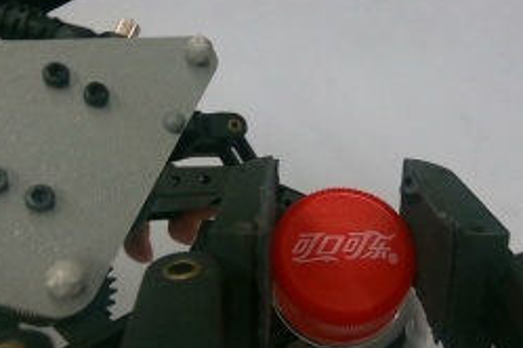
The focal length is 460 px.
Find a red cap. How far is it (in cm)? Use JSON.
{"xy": [341, 242], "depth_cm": 8.7}
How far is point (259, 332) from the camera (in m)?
0.076
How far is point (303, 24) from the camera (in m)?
0.394
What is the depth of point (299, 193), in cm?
16.7
